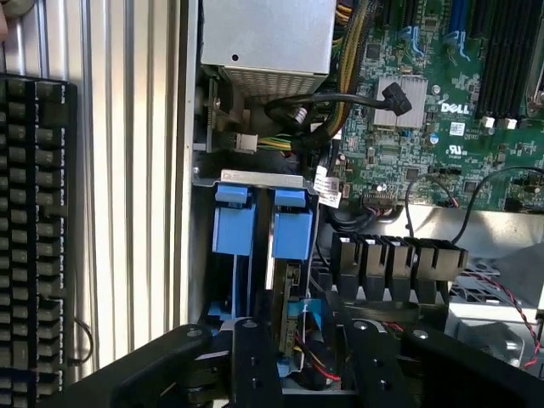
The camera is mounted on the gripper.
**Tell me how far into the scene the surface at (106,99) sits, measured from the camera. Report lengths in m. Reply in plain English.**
From the viewpoint of this photo, the surface at (106,99) is 0.328 m away.

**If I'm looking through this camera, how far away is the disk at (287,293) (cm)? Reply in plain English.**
The disk at (287,293) is at a depth of 20.3 cm.

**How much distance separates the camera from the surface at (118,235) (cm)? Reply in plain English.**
The distance between the lens and the surface at (118,235) is 36.0 cm.

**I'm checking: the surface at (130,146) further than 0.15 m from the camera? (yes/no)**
Yes.

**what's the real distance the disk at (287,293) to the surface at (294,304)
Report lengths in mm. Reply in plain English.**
From the disk at (287,293) to the surface at (294,304) it is 8 mm.

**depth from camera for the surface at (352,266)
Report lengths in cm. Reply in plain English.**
The surface at (352,266) lies at roughly 26.0 cm from the camera.

